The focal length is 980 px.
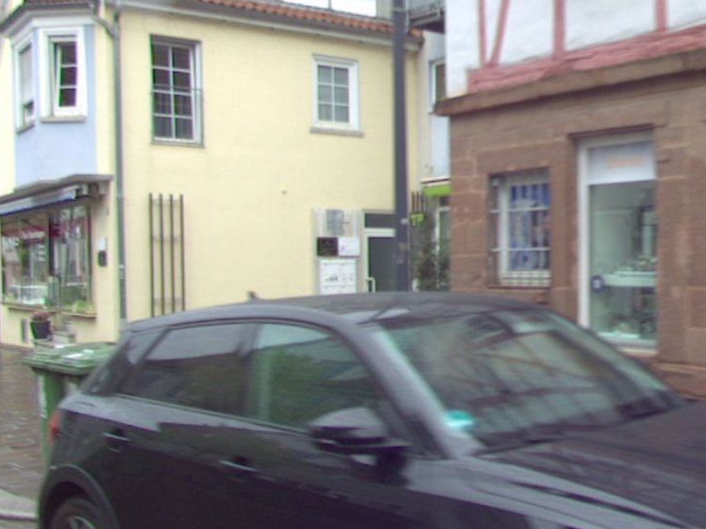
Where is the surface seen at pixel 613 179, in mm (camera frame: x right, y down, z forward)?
(2141, -684, 7810)

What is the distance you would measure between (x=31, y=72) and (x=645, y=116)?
14623 millimetres

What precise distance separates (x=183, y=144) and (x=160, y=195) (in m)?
2.40

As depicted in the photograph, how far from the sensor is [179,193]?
61.7 ft

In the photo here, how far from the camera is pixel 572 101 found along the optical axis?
7905 mm

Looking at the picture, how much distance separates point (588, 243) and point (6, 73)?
20.4 m

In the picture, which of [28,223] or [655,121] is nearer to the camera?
[655,121]

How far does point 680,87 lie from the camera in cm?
698

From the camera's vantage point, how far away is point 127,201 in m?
18.4

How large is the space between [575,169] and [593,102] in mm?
576

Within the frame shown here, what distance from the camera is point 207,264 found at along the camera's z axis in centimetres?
1903

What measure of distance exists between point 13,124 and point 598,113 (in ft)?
64.2

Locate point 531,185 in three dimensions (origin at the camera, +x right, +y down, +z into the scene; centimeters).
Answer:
(160, -68, 853)

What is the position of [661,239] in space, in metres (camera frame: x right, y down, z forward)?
(2.33, -0.19, 7.13)

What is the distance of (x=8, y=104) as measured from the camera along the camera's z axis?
82.3 feet

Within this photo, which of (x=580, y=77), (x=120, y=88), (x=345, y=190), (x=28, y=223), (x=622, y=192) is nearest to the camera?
(x=580, y=77)

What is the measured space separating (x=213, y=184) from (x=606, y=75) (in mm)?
12390

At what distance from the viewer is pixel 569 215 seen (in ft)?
26.2

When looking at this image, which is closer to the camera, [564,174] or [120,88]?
[564,174]

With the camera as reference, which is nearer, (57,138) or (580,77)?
(580,77)

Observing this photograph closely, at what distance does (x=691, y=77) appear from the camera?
6910mm

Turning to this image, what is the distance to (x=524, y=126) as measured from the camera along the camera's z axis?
8.44m

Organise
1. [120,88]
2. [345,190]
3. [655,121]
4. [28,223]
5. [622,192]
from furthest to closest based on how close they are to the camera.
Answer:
[28,223] → [345,190] → [120,88] → [622,192] → [655,121]
